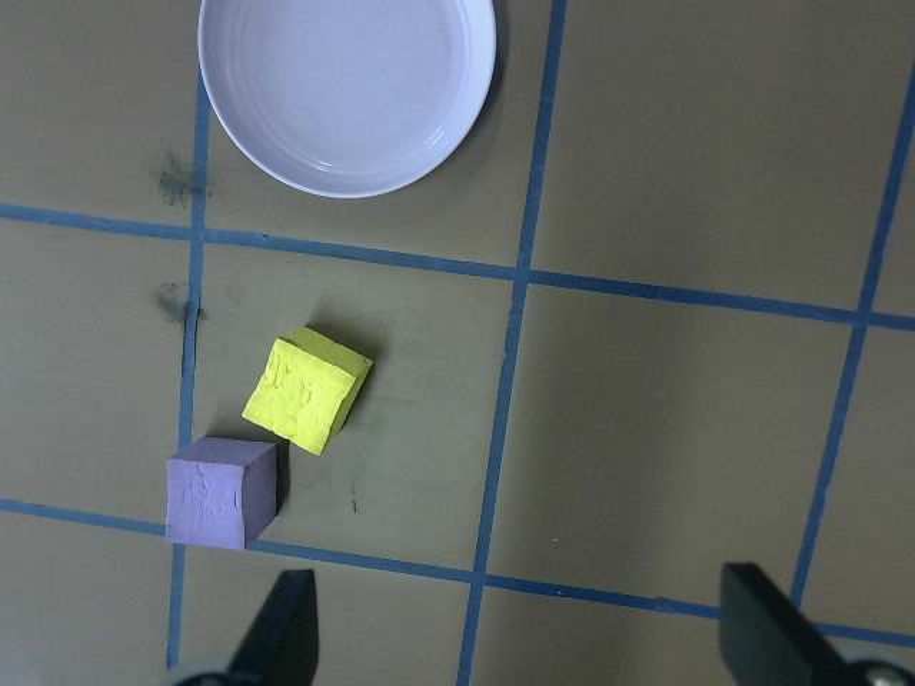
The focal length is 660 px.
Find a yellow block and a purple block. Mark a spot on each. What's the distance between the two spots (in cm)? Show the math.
Yellow block: pixel (308, 390), depth ≈ 44.0 cm
Purple block: pixel (223, 492), depth ≈ 45.6 cm
Difference in the image plane ≈ 9.4 cm
Depth difference = 45.6 - 44.0 = 1.6 cm
Straight-line distance = √(difference in the image plane² + depth difference²) = √(9.4² + 1.6²) = 9.5 cm
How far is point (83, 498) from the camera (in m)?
0.53
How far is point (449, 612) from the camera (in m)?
0.52
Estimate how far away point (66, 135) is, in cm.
48.3
